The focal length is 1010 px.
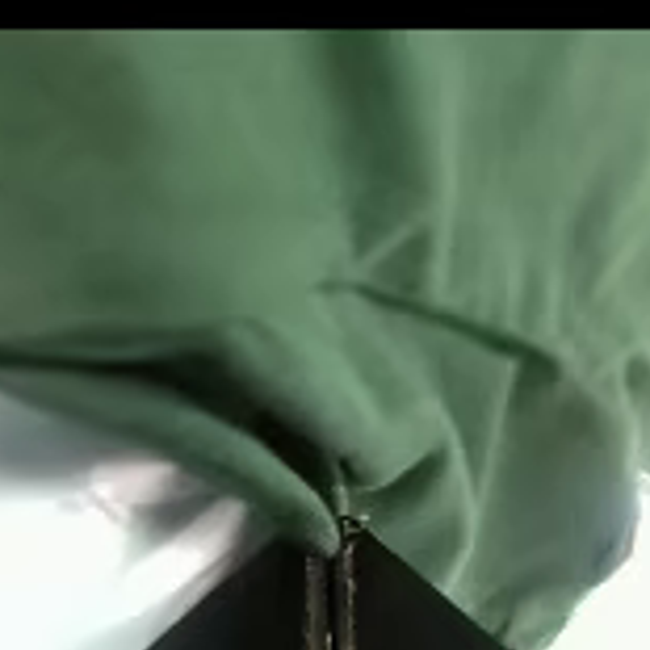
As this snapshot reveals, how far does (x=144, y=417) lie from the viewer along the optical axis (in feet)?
0.498

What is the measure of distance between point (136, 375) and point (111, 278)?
18mm

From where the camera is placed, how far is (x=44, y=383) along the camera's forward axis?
0.459 ft

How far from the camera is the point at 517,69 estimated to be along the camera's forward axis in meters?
0.185

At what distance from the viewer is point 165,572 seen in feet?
0.571

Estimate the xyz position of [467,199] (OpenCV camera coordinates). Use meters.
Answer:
(0.027, -0.023, 0.190)

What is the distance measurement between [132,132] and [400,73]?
0.158 feet

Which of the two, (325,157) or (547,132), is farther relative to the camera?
(547,132)

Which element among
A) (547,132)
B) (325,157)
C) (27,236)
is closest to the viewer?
(27,236)

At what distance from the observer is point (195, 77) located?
135mm

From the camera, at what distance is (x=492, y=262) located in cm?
20.5

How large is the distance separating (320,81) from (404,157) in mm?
24

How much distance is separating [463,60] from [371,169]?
0.025m

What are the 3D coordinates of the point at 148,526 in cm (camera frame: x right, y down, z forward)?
(-2.9, 3.3, 16.6)

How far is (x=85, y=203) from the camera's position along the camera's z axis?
0.133 meters

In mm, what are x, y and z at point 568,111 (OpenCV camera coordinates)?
(48, -42, 200)

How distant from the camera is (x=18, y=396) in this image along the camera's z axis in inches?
5.40

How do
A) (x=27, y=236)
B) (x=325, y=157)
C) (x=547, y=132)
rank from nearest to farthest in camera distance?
(x=27, y=236), (x=325, y=157), (x=547, y=132)

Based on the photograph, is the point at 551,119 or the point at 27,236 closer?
the point at 27,236

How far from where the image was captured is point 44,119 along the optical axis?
0.124 meters

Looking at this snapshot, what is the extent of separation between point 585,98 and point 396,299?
5.7cm

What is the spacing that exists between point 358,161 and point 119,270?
4.6cm
